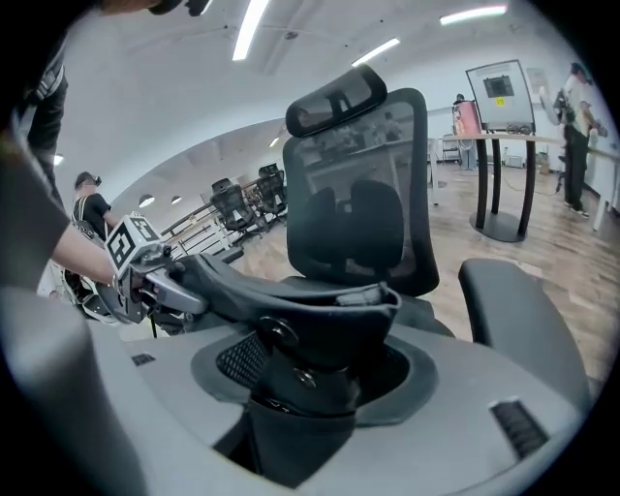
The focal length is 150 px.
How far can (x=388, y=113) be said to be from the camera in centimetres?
28.0

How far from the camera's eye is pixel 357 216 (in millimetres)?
380

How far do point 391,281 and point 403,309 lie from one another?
0.311 feet

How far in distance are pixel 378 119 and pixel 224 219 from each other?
254.6 cm

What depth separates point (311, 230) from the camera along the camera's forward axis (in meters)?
0.484

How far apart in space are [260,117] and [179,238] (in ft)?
9.604

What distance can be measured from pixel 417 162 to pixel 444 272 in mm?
836

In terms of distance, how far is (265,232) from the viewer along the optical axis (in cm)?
271.1

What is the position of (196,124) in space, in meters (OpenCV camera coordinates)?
(-2.276, -2.293, 1.959)

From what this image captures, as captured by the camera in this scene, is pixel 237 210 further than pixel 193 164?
No

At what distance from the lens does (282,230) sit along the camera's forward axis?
2504mm

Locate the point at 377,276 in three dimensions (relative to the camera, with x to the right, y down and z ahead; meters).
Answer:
(0.183, 0.101, 0.377)

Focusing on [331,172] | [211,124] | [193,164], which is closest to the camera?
[331,172]

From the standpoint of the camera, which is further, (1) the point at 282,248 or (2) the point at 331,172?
(1) the point at 282,248

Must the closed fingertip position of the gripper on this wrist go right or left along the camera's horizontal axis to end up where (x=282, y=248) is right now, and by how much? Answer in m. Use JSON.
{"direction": "left", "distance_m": 0.367}

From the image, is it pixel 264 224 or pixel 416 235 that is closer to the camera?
pixel 416 235

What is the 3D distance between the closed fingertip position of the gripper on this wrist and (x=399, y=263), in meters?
0.314

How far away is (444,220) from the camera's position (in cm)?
113.0

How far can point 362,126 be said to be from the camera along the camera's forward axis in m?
0.332

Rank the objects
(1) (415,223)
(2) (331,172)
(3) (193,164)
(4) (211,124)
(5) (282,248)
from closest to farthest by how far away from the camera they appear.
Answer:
(1) (415,223)
(2) (331,172)
(5) (282,248)
(4) (211,124)
(3) (193,164)

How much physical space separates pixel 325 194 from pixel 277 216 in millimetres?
2605

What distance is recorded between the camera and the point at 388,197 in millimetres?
319

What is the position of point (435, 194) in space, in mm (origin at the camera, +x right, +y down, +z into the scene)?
(1544, -571, 1443)

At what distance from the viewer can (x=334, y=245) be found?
44.2cm

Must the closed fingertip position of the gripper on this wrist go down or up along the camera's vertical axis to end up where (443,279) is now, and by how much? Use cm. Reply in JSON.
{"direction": "down", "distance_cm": 18.4}

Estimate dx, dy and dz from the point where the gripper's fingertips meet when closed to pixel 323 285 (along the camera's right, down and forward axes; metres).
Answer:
(0.047, 0.100, 0.372)

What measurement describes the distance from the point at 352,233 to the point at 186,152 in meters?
3.605
